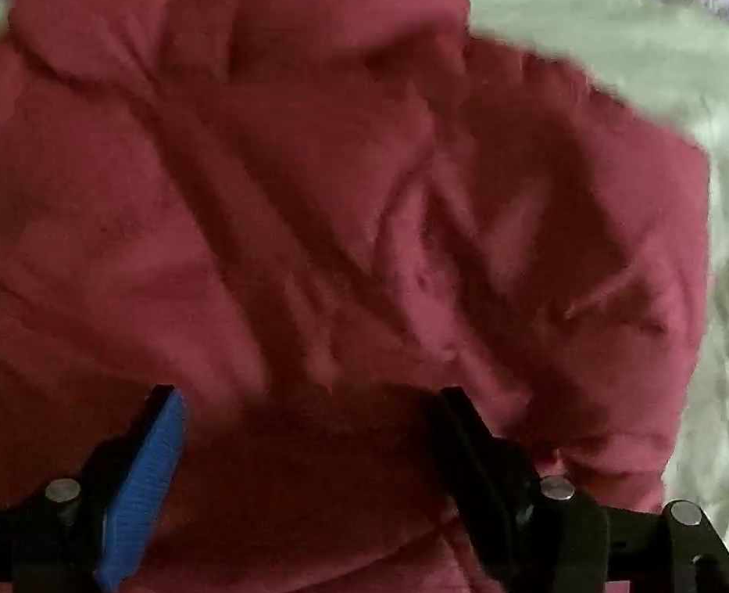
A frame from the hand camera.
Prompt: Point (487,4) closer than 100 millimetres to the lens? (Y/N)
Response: N

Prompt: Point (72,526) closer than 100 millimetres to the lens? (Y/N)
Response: Y

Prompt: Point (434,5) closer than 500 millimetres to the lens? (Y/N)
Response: Y

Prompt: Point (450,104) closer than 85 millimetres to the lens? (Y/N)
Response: N

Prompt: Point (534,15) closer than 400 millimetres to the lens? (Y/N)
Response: Y

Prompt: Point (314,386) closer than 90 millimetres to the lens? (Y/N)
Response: N

